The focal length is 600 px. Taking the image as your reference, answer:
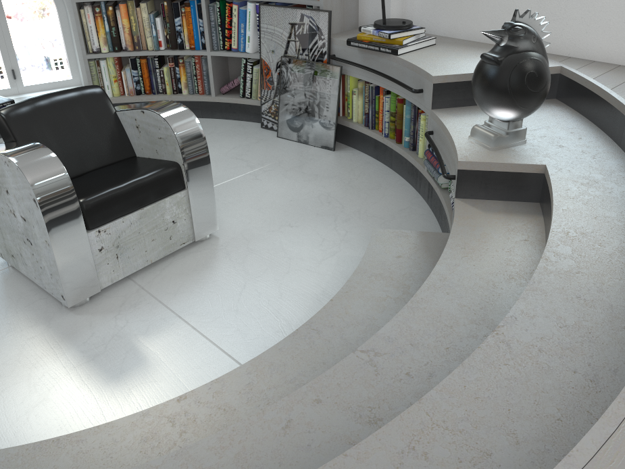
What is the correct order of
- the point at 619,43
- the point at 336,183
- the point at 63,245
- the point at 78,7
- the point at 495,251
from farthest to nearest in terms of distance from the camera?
the point at 78,7, the point at 336,183, the point at 619,43, the point at 63,245, the point at 495,251

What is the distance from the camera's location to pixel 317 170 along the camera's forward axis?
12.0 ft

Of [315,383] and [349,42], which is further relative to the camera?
[349,42]

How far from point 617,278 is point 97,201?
6.30ft

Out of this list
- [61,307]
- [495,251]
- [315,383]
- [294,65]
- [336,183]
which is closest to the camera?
[315,383]

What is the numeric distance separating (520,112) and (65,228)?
1888mm

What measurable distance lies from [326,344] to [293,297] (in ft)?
1.82

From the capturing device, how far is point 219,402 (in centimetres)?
182

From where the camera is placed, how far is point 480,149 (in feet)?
8.39

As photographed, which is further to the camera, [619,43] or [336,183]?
[336,183]

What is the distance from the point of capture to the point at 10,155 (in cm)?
228

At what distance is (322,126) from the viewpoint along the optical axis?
3928mm

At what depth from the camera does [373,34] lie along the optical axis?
3426 millimetres

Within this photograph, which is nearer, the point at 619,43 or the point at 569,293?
the point at 569,293

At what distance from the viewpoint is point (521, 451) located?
3.98ft

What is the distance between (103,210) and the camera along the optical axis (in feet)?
8.14

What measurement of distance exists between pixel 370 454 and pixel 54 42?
1214 inches

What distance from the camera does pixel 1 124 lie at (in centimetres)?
264

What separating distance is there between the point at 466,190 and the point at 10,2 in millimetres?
29199

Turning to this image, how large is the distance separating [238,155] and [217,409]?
7.75 ft

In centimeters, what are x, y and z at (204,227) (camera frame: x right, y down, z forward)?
(-53, -4, 292)

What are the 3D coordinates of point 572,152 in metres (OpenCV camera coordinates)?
(1.10, -0.35, 2.50)

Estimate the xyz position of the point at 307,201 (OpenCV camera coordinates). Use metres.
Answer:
(-0.03, -0.18, 3.32)
